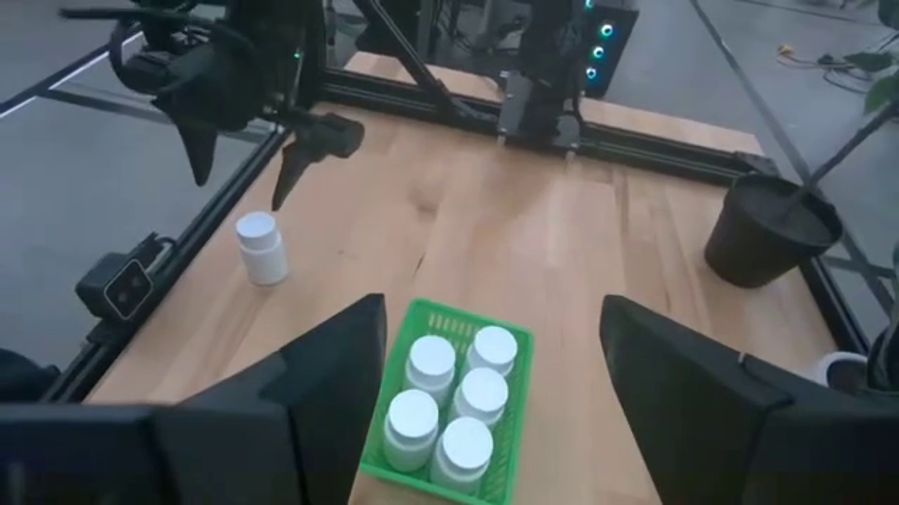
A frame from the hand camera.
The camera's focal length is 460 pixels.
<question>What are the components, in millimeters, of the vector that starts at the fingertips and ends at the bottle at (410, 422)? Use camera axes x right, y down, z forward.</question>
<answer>[-37, 102, 211]</answer>
